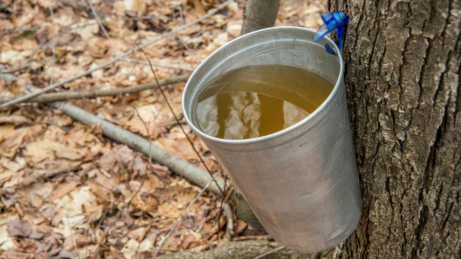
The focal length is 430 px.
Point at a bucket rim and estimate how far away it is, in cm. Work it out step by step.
Pixel: (285, 130)
Edge pixels: (187, 121), (341, 59)
Span in the image = sqrt((341 - 187)^2 + (121 - 59)^2) = 166 px
True span ≈ 24.8 cm
Distance from the camera = focal length * true span / span in the image = 430 * 24.8 / 166 = 64.2 cm
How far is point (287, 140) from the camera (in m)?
0.641
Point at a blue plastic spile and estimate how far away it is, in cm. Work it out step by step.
Pixel: (332, 26)
Edge pixels: (317, 41), (346, 10)
Span in the image = sqrt((346 - 317)^2 + (41 - 10)^2) = 42 px
True span ≈ 6.8 cm
Distance from the camera = focal length * true span / span in the image = 430 * 6.8 / 42 = 69.6 cm
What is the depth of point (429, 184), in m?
0.733
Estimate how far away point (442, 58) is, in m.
0.625
